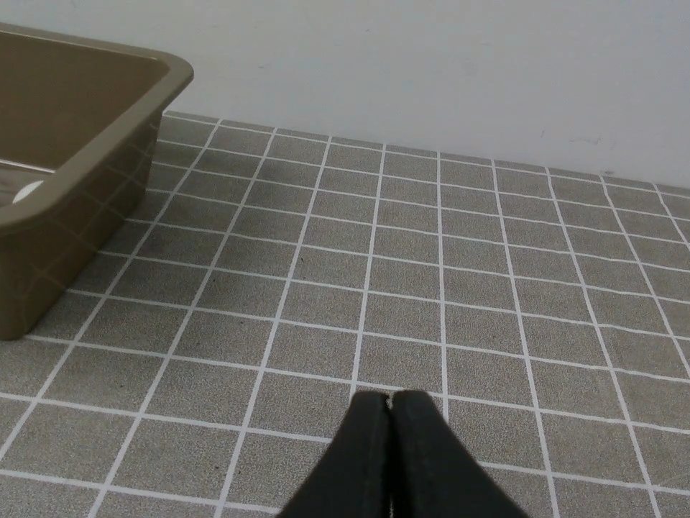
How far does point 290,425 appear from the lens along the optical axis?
1.013 ft

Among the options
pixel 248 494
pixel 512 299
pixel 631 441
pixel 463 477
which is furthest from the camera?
pixel 512 299

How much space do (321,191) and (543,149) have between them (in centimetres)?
20.2

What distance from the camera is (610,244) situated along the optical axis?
18.17 inches

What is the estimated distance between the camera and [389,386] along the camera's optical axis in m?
0.334

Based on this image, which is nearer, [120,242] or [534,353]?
[534,353]

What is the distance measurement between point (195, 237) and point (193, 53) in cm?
18.7

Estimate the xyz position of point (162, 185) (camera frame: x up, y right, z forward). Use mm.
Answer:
(53, -132, 480)

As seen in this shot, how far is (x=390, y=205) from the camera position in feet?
1.578

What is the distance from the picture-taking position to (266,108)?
1.836 ft

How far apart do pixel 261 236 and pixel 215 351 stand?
11.1 cm

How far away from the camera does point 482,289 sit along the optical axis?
405 millimetres

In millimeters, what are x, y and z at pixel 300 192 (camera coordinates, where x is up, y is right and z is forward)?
(49, -33, 487)

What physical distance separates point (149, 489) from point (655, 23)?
0.464 meters

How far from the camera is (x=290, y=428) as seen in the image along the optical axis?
307 mm

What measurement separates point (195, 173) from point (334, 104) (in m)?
0.134

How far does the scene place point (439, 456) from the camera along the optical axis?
0.089 metres

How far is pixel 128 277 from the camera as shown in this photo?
15.39 inches

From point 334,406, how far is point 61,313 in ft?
0.521

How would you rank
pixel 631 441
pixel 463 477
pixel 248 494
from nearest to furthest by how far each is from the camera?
pixel 463 477
pixel 248 494
pixel 631 441

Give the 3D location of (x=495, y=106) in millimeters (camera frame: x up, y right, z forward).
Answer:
(126, 124, 535)

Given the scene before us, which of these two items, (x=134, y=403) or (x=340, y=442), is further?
(x=134, y=403)
